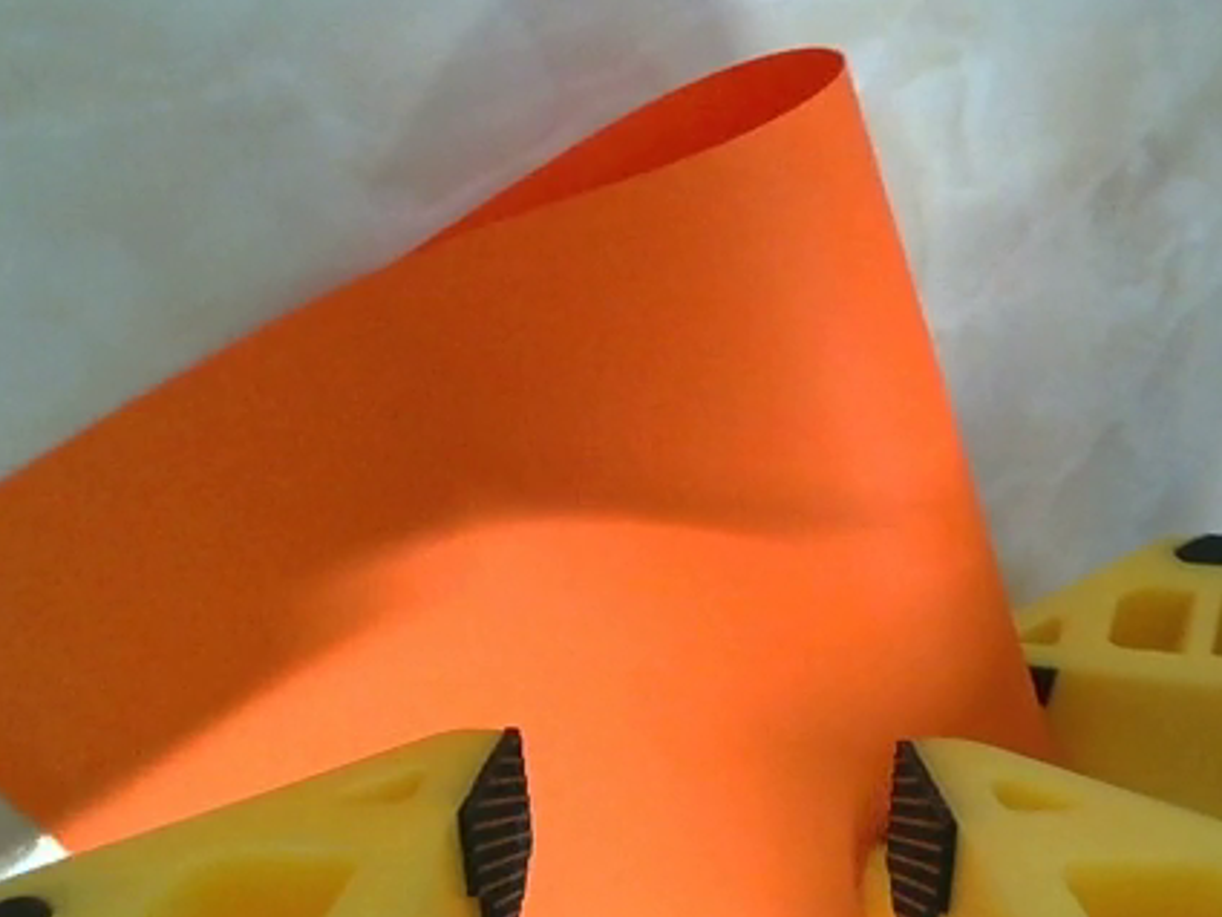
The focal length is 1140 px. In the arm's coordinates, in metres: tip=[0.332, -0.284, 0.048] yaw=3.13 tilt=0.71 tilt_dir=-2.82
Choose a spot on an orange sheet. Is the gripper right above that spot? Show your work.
Orange sheet: pixel (600, 480)
Where the gripper would land: (534, 660)
Offset right in the picture: about 0.006 m
Offset up in the picture: about 0.020 m
Picture right, in the arm's axes = (cos(yaw), sin(yaw)) = (cos(3.13), sin(3.13)) = (-1.000, 0.012)
Picture up, in the arm's axes = (-sin(yaw), cos(yaw)) = (-0.012, -1.000)
Move = offset right * picture right + offset up * picture up = 0.006 * (-1.000, 0.012) + 0.020 * (-0.012, -1.000) = (-0.006, -0.020) m
New position = tip + move = (0.332, -0.284) + (-0.006, -0.020) = (0.326, -0.304) m
Length of the move = sqrt((-0.006)^2 + (-0.020)^2) = 0.021 m
Lined up (within 0.02 m)? 0.021 >= 0.02, so no
